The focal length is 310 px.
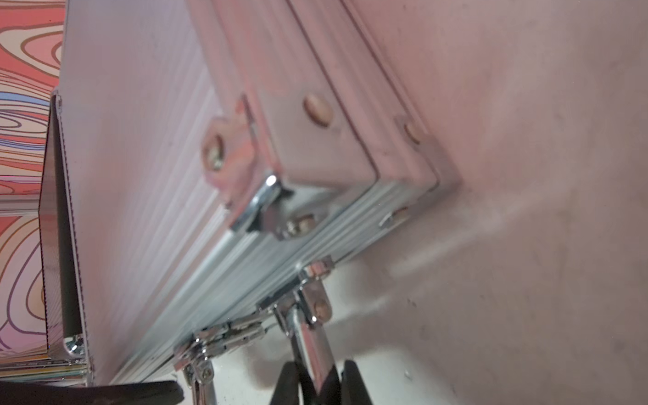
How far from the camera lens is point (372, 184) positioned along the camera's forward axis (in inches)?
2.47

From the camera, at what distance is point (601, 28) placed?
66 mm

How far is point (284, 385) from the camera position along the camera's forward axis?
0.266 ft

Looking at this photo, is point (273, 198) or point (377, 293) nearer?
point (273, 198)

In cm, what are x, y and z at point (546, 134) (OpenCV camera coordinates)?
(5.2, -1.5, 7.4)

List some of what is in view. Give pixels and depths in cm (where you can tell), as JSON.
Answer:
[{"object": "latch", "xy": [224, 342], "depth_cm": 12.2}, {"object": "silver case", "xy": [138, 167]}]

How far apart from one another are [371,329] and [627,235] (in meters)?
0.08

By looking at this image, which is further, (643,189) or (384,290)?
(384,290)

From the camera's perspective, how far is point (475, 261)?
0.284ft

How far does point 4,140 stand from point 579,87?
77.1cm

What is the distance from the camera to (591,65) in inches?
2.67

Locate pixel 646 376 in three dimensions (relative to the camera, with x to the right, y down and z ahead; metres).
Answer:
(0.066, 0.033, 0.065)

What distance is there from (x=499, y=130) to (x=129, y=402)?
177 mm

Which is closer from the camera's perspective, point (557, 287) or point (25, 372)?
point (557, 287)

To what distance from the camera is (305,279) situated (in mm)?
92

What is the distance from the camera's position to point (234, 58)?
2.26 inches

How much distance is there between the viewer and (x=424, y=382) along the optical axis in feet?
0.33
